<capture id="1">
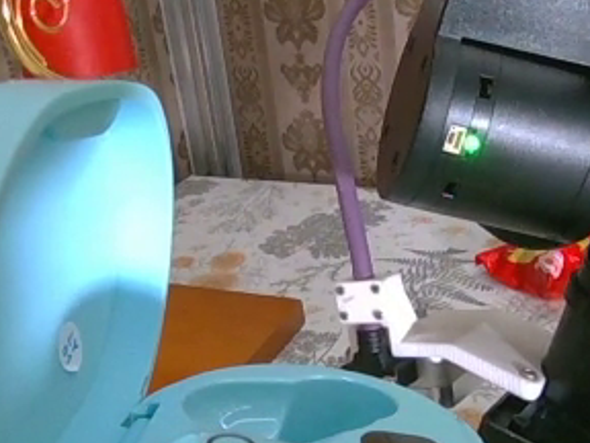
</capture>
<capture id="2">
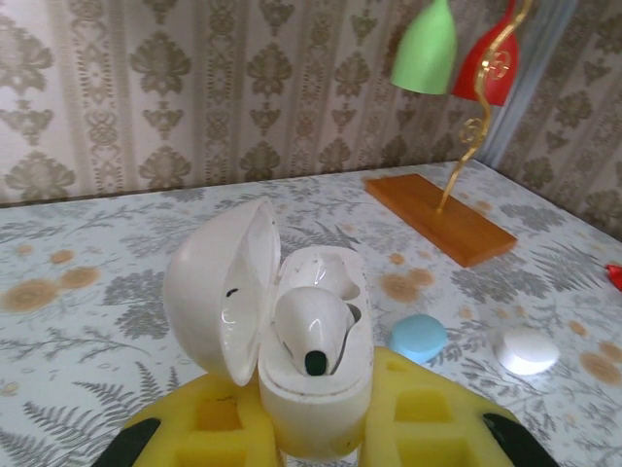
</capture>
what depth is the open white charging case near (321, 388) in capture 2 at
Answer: About 5.9 cm from the camera.
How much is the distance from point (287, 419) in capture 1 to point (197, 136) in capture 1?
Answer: About 79.5 cm, straight-line.
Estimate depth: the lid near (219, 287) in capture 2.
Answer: I'd estimate 6.0 cm.
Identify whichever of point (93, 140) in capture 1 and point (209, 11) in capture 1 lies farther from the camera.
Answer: Point (209, 11) in capture 1 is further away.
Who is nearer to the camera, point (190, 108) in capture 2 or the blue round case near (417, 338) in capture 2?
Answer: The blue round case near (417, 338) in capture 2, I think.
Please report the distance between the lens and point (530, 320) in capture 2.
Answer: Roughly 43.4 cm from the viewpoint.
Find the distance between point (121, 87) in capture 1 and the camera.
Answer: Looks like 7.8 cm.
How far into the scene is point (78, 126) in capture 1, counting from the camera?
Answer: The camera is 7.8 cm from point (78, 126) in capture 1.
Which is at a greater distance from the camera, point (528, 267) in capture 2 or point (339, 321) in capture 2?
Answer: Point (528, 267) in capture 2 is the farther one.
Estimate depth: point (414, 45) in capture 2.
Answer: 50.8 cm.
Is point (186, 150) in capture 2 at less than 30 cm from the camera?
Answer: Nope.
